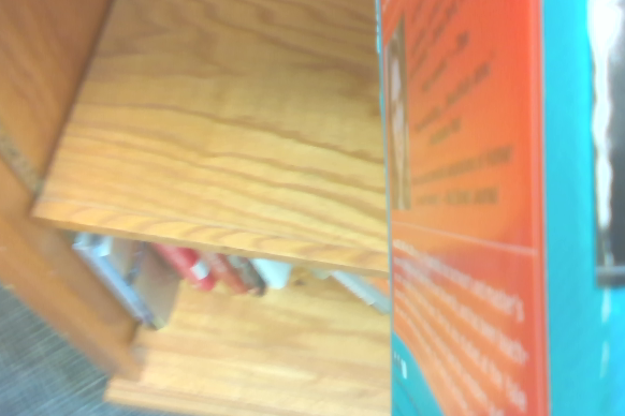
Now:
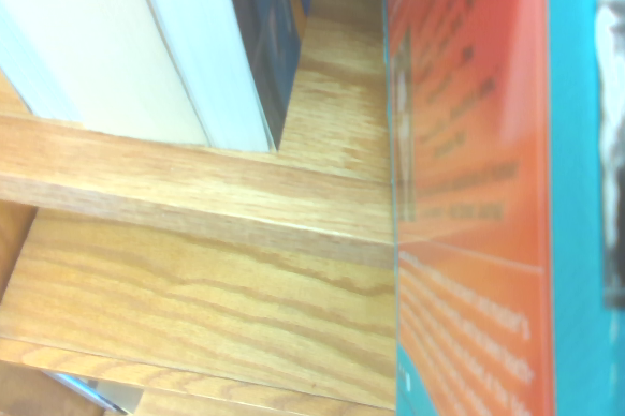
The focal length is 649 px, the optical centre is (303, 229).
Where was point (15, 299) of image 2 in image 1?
[63, 171]
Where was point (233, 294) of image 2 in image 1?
[260, 164]
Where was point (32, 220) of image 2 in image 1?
[75, 106]
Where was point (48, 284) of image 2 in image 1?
[92, 158]
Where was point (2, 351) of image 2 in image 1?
[53, 211]
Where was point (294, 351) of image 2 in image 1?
[317, 209]
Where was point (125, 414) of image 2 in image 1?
[156, 329]
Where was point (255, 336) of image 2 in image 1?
[280, 198]
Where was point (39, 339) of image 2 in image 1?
[85, 203]
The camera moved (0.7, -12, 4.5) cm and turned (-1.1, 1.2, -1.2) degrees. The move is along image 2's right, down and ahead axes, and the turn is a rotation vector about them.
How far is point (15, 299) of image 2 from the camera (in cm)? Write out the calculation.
Match in image 1: (63, 171)
Lens distortion: small
Without the rotation = (63, 171) rotated by (1.1, -1.2, 1.2) degrees = (48, 153)
Disparity in y = 153 - 299 = -146 px
Pixels from centre = 153 - 229 = -76 px
Depth = (focal length × move down - pixels from centre × move ahead) / disparity = (649 × (-12) - (-76) × 4.5) / (-146) = (-7788 - (-342)) / (-146) = -7446 / (-146) = 51.0 cm
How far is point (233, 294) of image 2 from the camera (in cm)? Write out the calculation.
Match in image 1: (260, 164)
Lens distortion: small
Without the rotation = (260, 164) rotated by (1.1, -1.2, 1.2) degrees = (248, 150)
Disparity in y = 150 - 294 = -144 px
Pixels from centre = 150 - 229 = -79 px
Depth = (focal length × move down - pixels from centre × move ahead) / disparity = (649 × (-12) - (-79) × 4.5) / (-144) = (-7788 - (-355.5)) / (-144) = -7432.5 / (-144) = 51.6 cm
